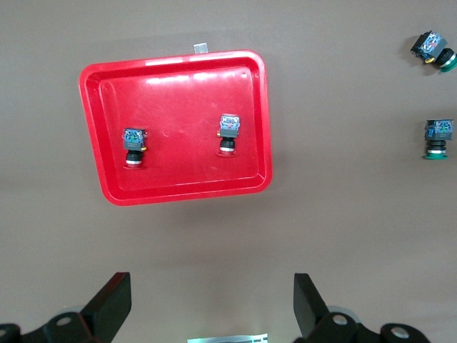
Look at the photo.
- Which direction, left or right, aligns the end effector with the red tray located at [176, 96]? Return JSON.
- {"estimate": "left"}
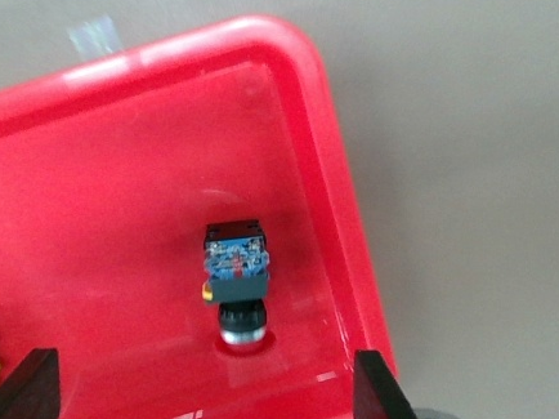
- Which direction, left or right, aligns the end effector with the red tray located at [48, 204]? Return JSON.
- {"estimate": "left"}
